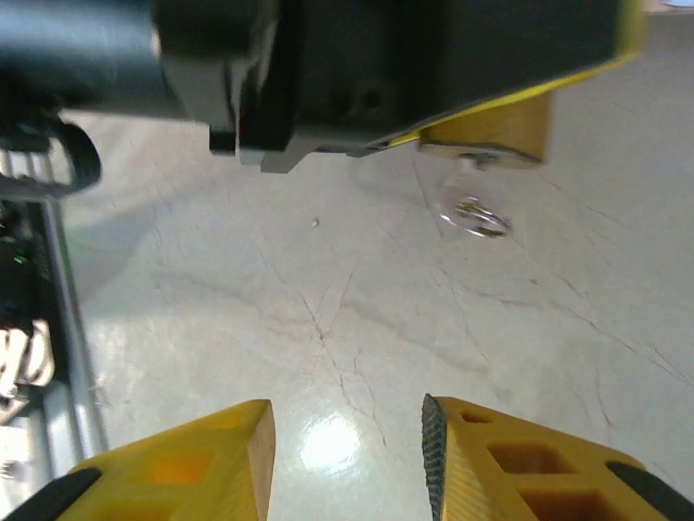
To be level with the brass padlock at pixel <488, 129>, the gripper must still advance 27 mm.
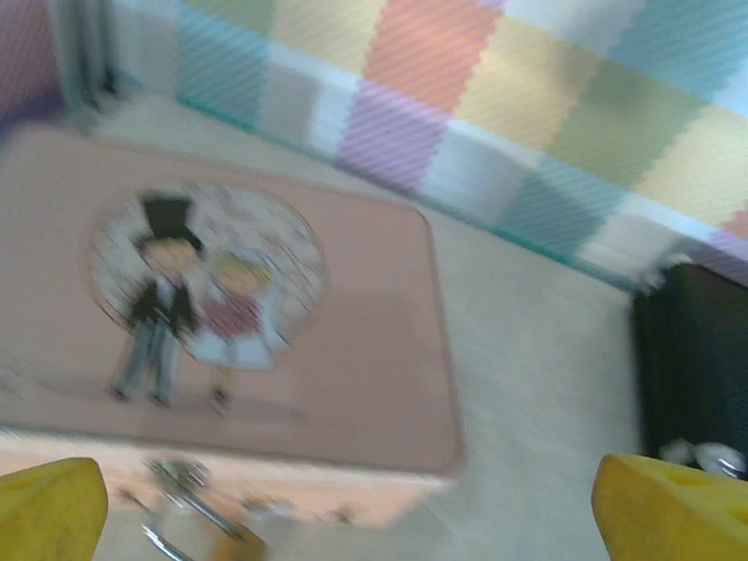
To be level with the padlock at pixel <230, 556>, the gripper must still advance 78 mm.
